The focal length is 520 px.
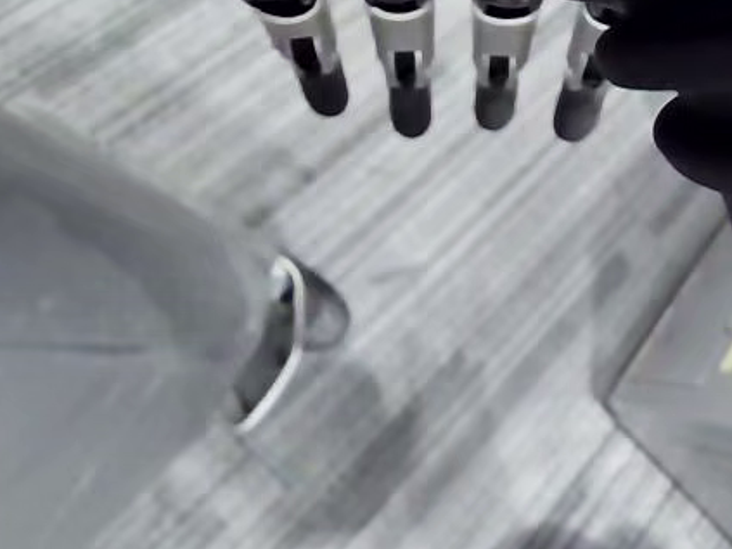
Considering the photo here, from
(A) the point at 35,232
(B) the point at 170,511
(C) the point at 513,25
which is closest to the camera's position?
(C) the point at 513,25

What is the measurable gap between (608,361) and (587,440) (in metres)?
0.090

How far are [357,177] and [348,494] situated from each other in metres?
0.304

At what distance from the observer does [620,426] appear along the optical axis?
1.791 feet

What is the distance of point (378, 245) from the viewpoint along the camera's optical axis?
0.527 m

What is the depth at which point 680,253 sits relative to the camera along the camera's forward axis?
0.591 m

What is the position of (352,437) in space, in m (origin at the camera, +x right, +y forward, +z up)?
(-0.011, 0.499, -0.151)

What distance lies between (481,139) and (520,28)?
1.528ft

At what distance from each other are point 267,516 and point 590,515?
1.074 ft

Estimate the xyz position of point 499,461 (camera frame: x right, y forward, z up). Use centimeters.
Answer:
(13.6, 51.9, -18.9)

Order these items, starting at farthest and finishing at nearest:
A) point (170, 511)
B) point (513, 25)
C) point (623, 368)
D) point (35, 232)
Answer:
point (623, 368), point (170, 511), point (35, 232), point (513, 25)

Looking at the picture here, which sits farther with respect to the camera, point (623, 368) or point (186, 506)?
point (623, 368)

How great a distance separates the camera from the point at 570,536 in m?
0.522

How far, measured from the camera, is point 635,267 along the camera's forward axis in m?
0.577

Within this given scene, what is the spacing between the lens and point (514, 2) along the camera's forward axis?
0.332ft

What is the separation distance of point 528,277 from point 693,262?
0.229 meters

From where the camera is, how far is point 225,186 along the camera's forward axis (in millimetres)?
510

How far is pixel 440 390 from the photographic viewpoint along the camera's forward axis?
1.703ft

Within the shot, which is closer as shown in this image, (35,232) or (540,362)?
(35,232)

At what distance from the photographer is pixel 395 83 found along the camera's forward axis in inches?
5.86

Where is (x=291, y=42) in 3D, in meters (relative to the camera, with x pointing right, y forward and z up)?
(-0.018, 0.133, 0.059)

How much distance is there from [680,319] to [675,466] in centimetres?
15.3

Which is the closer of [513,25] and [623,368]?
[513,25]
